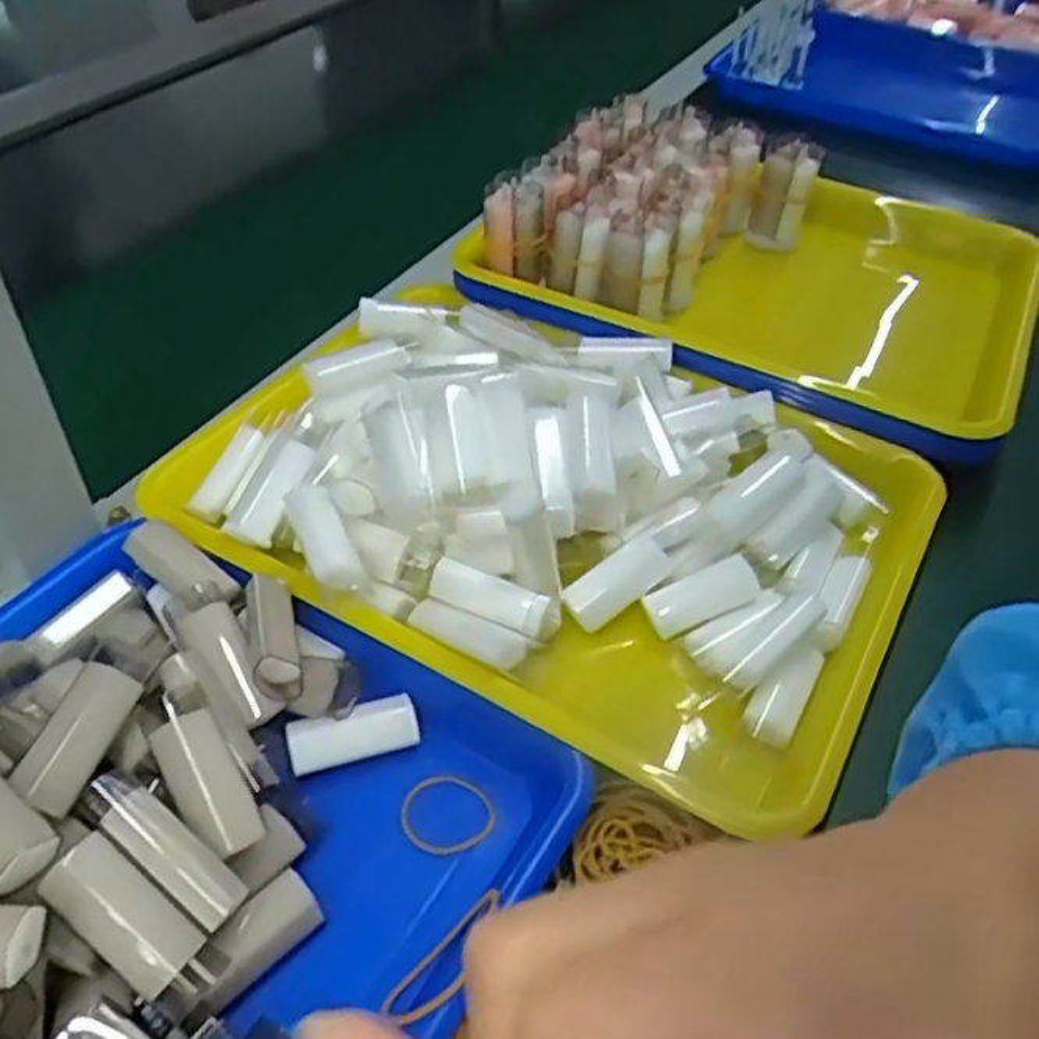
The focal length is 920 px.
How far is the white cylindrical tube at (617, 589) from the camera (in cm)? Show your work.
Opposite edges: (572, 616), (661, 547)
Actual size ≈ 5.1 cm
Size in the image = √((661 - 572)² + (616 - 547)²) = 113 px
Depth = focal length × actual size / size in the image = 920 × 5.1 / 113 = 41.5 cm
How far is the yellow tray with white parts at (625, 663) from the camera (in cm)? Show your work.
Opposite edges: (148, 469), (857, 737)
Actual size ≈ 37.1 cm
Size in the image = √((857 - 148)² + (737 - 469)²) = 758 px
Depth = focal length × actual size / size in the image = 920 × 37.1 / 758 = 45.0 cm
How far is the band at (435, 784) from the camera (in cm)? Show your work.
Opposite edges: (399, 817), (497, 817)
Actual size ≈ 3.7 cm
Size in the image = 497 - 399 = 98 px
Depth = focal length × actual size / size in the image = 920 × 3.7 / 98 = 34.7 cm
